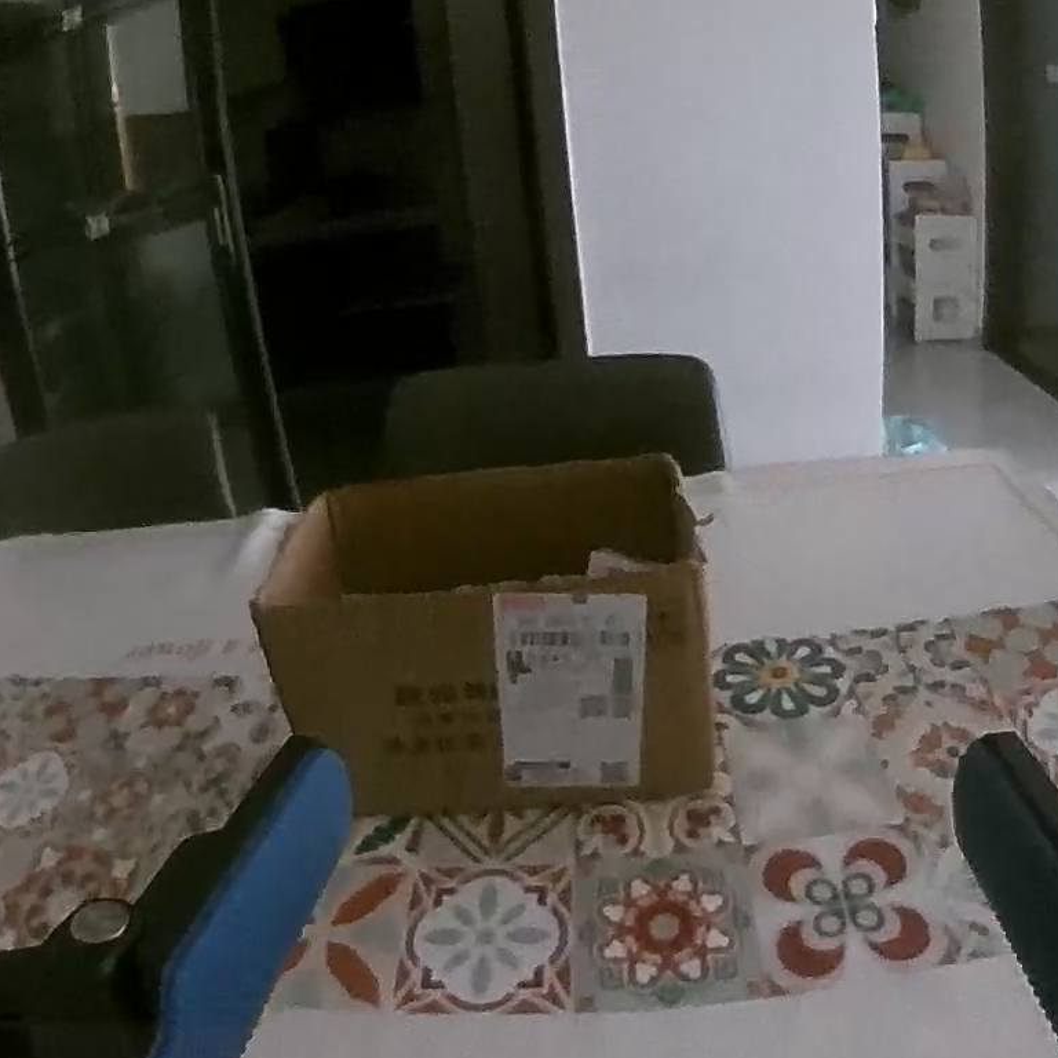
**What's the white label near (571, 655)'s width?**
It measures about 7.4 centimetres.

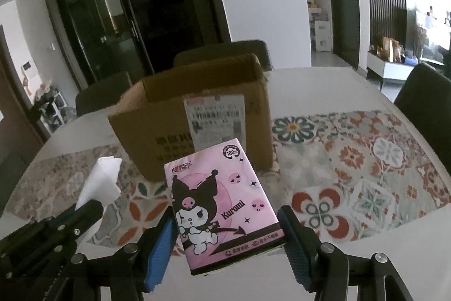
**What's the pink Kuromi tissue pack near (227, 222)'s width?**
It measures about 4.9 centimetres.

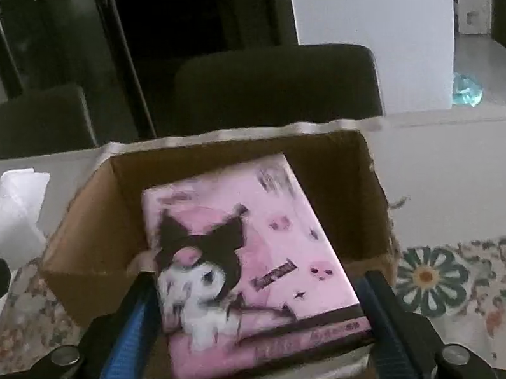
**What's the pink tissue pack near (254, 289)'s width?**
It measures about 5.0 centimetres.

